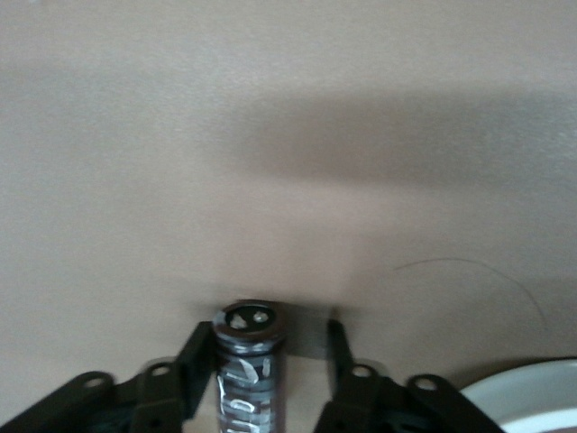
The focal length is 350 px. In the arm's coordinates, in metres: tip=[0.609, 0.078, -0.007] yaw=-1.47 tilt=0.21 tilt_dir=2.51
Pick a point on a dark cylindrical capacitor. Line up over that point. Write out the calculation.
Dark cylindrical capacitor: pixel (249, 327)
Where the gripper would land: (269, 352)
Gap right in the picture ≈ -0.003 m
Gap up in the picture ≈ 0.025 m
Picture right, in the arm's axes = (cos(yaw), sin(yaw)) = (cos(-1.47), sin(-1.47)) = (0.101, -0.995)
Picture up, in the arm's axes = (-sin(yaw), cos(yaw)) = (0.995, 0.101)
Move = gap right × picture right + gap up × picture up = -0.003 × (0.101, -0.995) + 0.025 × (0.995, 0.101) = (0.025, 0.006) m
Goal = tip + move = (0.609, 0.078) + (0.025, 0.006) = (0.634, 0.084) m
Length of the move = √(0.025² + 0.006²) = 0.026 m
Lined up before moving (within 0.02 m)? 0.026 ≥ 0.02, so no
